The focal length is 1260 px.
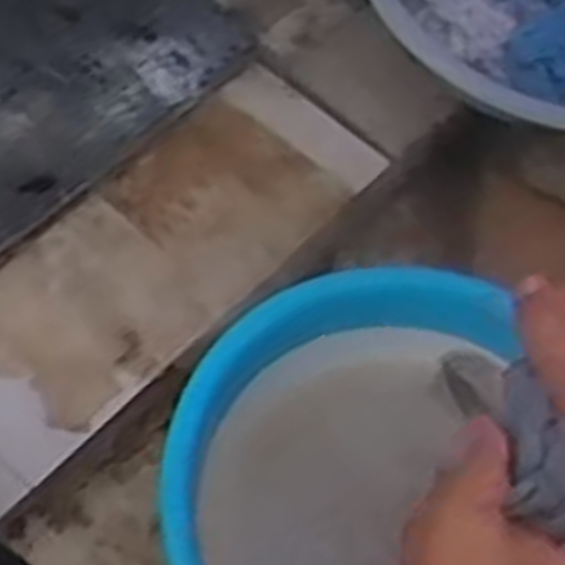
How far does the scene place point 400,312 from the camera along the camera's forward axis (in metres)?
0.896

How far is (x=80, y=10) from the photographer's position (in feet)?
3.242

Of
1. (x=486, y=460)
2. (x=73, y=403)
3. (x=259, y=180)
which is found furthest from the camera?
(x=259, y=180)

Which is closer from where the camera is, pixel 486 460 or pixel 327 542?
pixel 486 460

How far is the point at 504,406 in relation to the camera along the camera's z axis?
566mm

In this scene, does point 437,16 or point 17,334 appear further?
point 437,16

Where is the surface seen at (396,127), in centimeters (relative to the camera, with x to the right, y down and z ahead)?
(9.2, -12.5, 102.0)

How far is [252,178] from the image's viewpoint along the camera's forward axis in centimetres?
94.4

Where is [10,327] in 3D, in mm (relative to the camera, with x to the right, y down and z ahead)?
(-189, 31, 873)

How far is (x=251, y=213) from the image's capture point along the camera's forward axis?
0.937 metres

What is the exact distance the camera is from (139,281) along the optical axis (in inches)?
35.44

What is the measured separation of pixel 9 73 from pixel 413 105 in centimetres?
32.3

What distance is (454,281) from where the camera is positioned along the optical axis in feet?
2.895

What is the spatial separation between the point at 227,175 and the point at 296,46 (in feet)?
0.472

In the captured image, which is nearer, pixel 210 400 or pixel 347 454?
pixel 210 400

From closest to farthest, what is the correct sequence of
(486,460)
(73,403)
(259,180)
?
1. (486,460)
2. (73,403)
3. (259,180)

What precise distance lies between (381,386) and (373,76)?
0.852 ft

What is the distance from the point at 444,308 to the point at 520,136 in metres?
0.167

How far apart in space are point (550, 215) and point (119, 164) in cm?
34.6

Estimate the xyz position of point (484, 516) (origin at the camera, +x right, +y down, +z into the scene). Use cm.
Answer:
(8.0, 9.3, 52.3)

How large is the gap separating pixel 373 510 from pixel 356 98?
32.1 cm

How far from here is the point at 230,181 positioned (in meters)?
0.943

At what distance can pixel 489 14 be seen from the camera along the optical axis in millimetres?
965
